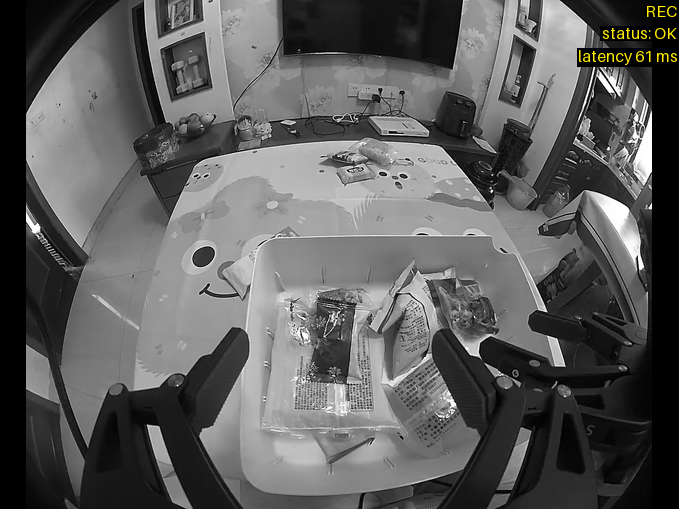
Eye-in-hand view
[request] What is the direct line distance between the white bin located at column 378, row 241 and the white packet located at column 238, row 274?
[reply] 18.9cm
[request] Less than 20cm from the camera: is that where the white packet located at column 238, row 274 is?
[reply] no
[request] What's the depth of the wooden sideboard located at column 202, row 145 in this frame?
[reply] 96.5cm
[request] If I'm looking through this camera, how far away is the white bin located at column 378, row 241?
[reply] 25.5cm
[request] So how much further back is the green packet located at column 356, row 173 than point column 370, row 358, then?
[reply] 22.2cm
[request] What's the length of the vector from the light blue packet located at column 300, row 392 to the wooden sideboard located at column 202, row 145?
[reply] 123.4cm
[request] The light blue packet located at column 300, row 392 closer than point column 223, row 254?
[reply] yes
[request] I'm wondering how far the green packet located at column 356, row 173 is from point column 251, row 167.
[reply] 23.8cm
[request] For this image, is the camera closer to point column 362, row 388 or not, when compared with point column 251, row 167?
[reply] yes
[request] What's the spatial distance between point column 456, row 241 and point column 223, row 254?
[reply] 33.1cm
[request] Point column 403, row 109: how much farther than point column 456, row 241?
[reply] 112.5cm
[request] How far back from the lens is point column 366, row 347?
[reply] 22.9cm
